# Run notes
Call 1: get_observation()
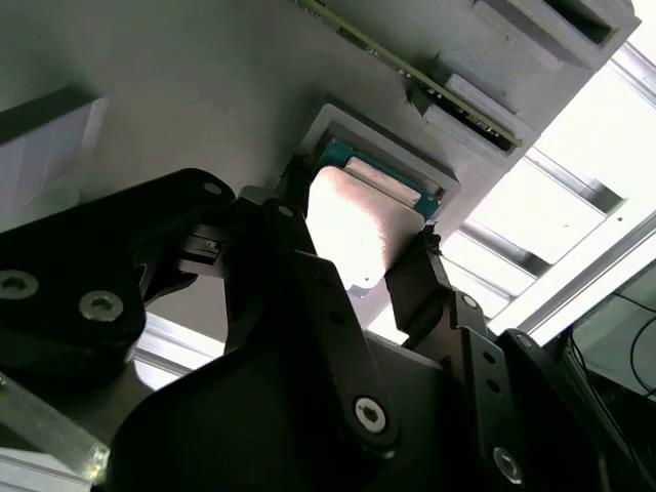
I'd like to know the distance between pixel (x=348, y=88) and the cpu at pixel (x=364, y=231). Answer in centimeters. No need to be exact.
distance from pixel (x=348, y=88) to the cpu at pixel (x=364, y=231) is roughly 5 cm

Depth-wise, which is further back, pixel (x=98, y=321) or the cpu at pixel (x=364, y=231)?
Seen from the camera, of pixel (x=98, y=321) and the cpu at pixel (x=364, y=231) the further one is the cpu at pixel (x=364, y=231).

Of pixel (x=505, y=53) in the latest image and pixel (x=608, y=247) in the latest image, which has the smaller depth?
When pixel (x=505, y=53) in the latest image and pixel (x=608, y=247) in the latest image are compared by distance to the camera, the closer is pixel (x=505, y=53) in the latest image.

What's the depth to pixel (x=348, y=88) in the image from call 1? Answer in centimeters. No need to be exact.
Seen from the camera, pixel (x=348, y=88) in the image from call 1 lies at a depth of 14 cm.

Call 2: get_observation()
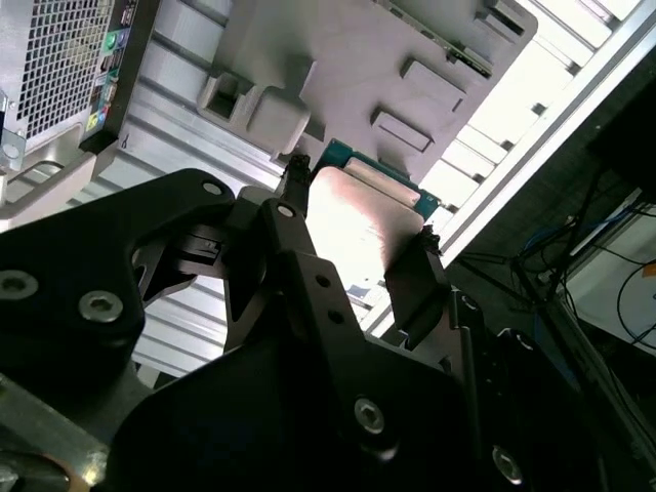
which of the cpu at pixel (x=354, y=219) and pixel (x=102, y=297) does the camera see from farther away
Of the cpu at pixel (x=354, y=219) and pixel (x=102, y=297), the one sitting further away is the cpu at pixel (x=354, y=219).

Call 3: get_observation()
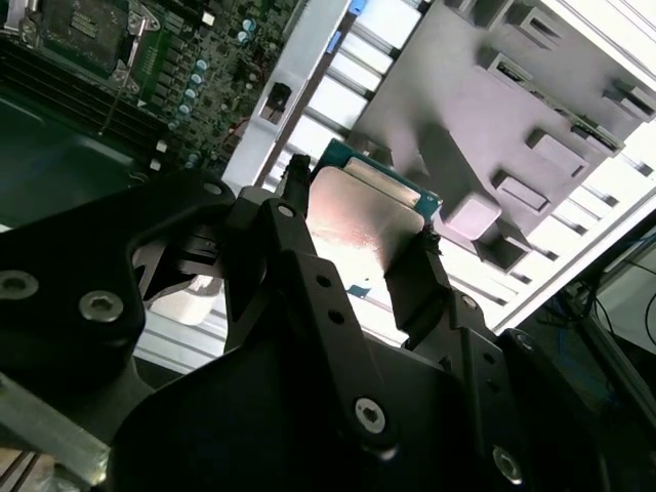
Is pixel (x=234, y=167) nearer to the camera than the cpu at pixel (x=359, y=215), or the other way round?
Between the cpu at pixel (x=359, y=215) and pixel (x=234, y=167), the lens is nearest to the cpu at pixel (x=359, y=215).

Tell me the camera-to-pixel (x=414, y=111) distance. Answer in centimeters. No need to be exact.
Pixel (x=414, y=111) lies at roughly 36 cm from the camera.

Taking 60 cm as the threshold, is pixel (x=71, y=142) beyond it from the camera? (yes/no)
No.

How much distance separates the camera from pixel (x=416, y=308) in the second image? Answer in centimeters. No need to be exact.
The distance between the lens and pixel (x=416, y=308) in the second image is 13 cm.

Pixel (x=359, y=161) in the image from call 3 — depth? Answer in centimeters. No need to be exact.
The range from the camera to pixel (x=359, y=161) in the image from call 3 is 13 cm.

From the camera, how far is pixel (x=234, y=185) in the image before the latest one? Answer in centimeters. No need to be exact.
From where the picture was taken, pixel (x=234, y=185) in the image before the latest one is about 42 cm away.

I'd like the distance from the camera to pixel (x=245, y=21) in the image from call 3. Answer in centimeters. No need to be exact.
The depth of pixel (x=245, y=21) in the image from call 3 is 30 cm.

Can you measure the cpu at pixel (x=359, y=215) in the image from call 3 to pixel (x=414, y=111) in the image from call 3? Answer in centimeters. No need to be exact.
The distance of the cpu at pixel (x=359, y=215) in the image from call 3 from pixel (x=414, y=111) in the image from call 3 is about 26 cm.

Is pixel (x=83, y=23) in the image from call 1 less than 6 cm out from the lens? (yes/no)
No.

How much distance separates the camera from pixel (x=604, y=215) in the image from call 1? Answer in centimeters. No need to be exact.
Pixel (x=604, y=215) in the image from call 1 sits 17 cm from the camera.

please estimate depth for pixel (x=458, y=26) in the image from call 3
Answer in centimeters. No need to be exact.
Along the camera's viewing axis, pixel (x=458, y=26) in the image from call 3 is 32 cm out.

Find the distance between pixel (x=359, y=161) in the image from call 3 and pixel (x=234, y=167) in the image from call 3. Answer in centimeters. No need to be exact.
A string stretched from pixel (x=359, y=161) in the image from call 3 to pixel (x=234, y=167) in the image from call 3 would measure 10 cm.

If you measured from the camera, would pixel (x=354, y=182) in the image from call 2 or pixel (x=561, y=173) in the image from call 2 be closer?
From the camera's viewpoint, the closer of pixel (x=354, y=182) in the image from call 2 and pixel (x=561, y=173) in the image from call 2 is pixel (x=354, y=182) in the image from call 2.

